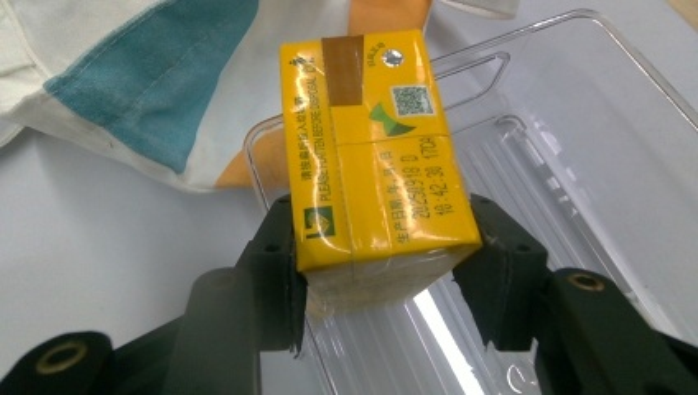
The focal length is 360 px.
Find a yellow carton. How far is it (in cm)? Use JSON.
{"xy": [374, 155], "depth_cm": 8.4}
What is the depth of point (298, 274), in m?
0.080
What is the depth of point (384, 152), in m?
0.085
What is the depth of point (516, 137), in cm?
21.6
